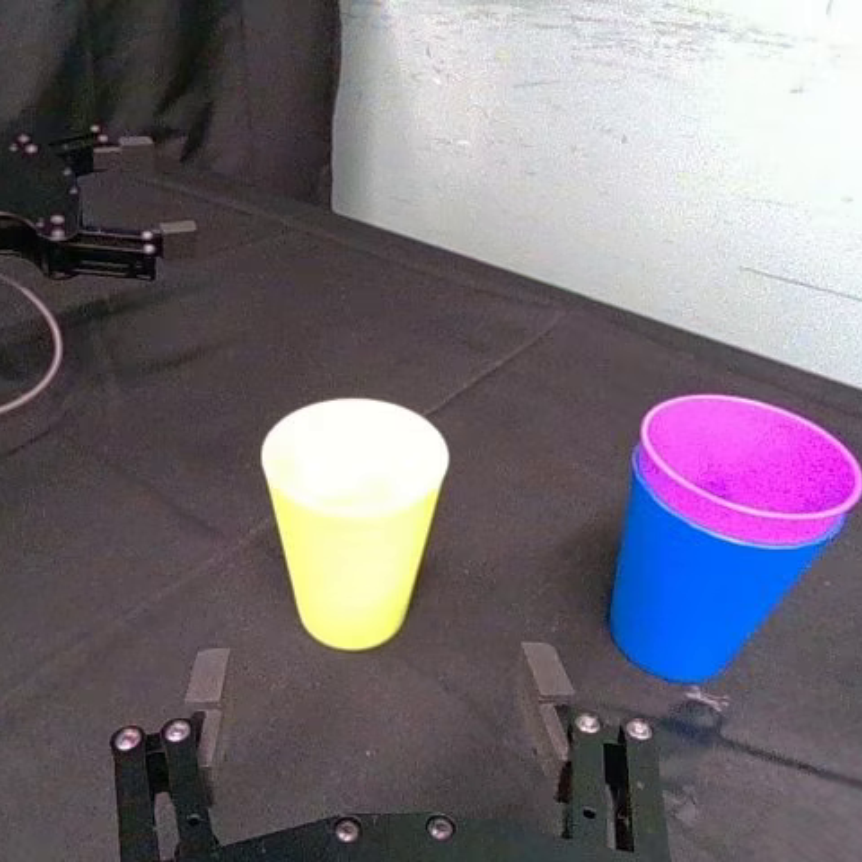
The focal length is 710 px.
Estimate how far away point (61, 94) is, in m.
0.740
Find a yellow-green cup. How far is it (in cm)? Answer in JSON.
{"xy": [356, 521], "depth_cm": 21.9}
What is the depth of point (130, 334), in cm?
48.4
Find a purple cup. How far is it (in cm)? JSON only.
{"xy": [744, 471], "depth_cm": 25.8}
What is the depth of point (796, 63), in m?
0.585
